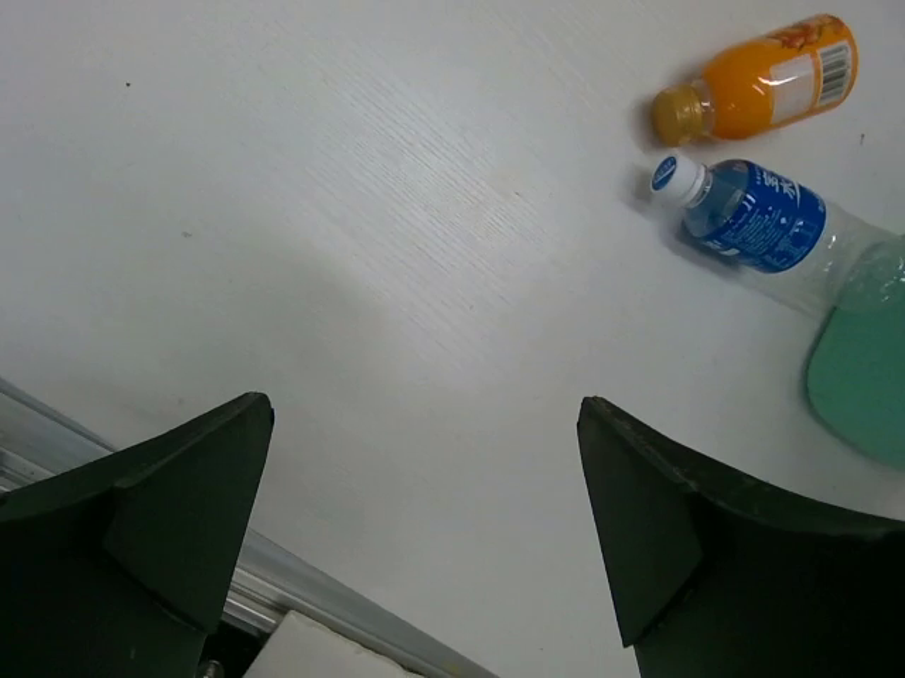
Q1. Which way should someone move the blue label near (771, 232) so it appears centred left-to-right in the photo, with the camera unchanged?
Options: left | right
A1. left

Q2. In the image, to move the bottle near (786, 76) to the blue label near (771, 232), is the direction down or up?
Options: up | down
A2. down

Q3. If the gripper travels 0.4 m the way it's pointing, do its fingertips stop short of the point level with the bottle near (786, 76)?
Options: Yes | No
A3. No

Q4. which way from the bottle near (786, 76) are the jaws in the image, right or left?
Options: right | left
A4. left

